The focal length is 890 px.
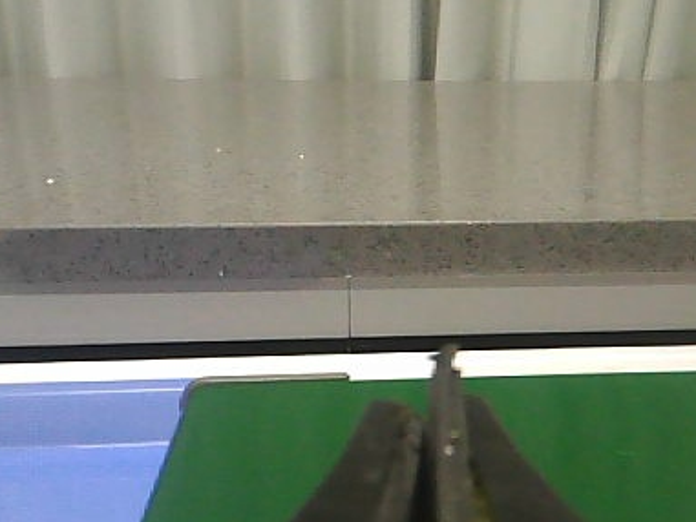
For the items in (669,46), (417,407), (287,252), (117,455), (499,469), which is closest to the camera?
(499,469)

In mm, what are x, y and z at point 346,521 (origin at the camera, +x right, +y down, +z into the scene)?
(0, 24, 83)

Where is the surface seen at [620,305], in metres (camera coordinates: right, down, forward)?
(0.193, 0.032, 0.623)

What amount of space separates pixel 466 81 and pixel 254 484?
89.9cm

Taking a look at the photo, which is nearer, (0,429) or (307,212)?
(0,429)

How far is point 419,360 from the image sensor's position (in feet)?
2.010

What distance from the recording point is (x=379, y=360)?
61.4 centimetres

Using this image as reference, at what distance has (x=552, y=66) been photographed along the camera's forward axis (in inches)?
46.17

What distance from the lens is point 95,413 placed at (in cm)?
51.0

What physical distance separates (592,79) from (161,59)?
565mm

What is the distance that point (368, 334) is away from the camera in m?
0.629

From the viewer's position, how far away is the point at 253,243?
1.963ft

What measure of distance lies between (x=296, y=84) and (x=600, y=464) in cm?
85.4

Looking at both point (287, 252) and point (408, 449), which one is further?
point (287, 252)

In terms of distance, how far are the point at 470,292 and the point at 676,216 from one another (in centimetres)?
15.3

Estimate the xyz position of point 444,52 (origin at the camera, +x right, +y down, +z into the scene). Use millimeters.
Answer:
(127, -275, 1168)

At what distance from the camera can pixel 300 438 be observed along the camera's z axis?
0.394 metres

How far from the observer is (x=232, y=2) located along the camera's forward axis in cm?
117.1

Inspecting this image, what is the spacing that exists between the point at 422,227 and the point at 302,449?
0.243 m

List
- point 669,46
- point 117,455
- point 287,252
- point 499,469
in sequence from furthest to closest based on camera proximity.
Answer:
point 669,46
point 287,252
point 117,455
point 499,469

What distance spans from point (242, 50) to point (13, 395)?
76.4 cm

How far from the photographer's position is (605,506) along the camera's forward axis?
341 millimetres

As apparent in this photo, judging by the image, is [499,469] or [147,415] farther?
[147,415]
